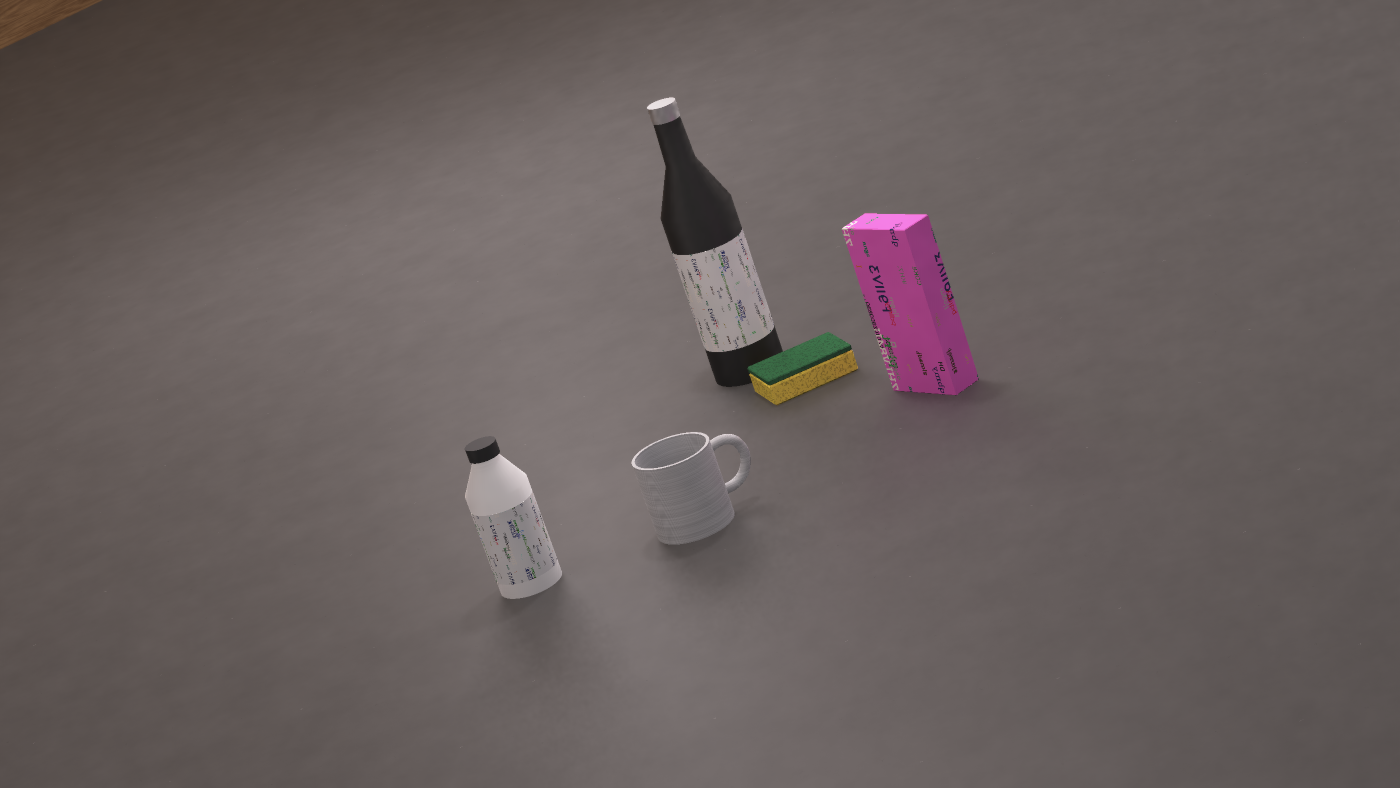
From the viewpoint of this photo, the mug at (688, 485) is 3.08 metres away.
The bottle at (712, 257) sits 3.39 metres from the camera.
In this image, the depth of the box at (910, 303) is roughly 3.21 metres.
